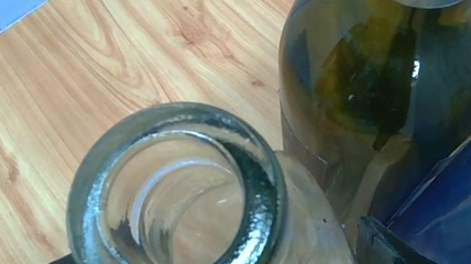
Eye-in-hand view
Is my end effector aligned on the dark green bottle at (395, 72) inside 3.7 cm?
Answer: No
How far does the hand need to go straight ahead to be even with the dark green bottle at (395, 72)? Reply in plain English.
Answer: The dark green bottle at (395, 72): 2 cm.
